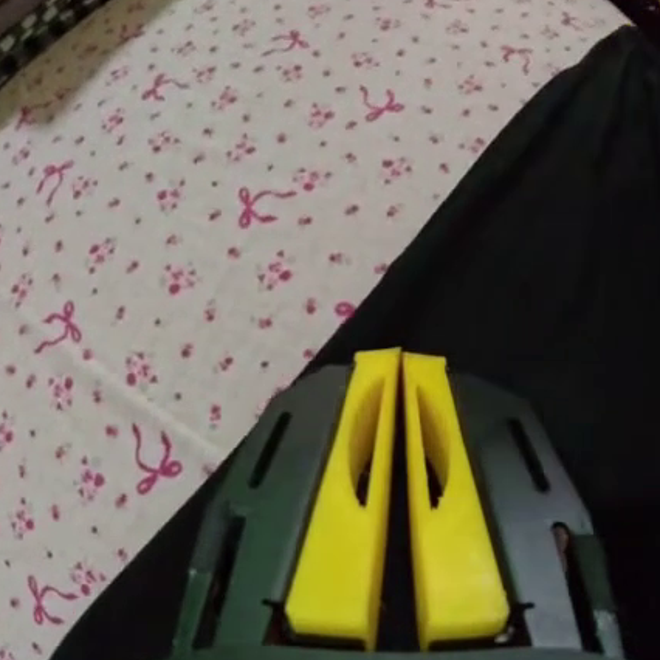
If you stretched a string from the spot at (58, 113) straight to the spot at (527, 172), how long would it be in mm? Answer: Roughly 380 mm.
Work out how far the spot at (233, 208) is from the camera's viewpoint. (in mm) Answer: Roughly 272 mm.
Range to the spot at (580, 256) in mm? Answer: Roughly 238 mm.
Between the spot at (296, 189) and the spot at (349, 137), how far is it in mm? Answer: Roughly 56 mm.
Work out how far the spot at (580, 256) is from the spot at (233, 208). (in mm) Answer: Roughly 219 mm.
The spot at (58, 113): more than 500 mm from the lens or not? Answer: No.
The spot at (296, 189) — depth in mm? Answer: Roughly 273 mm.
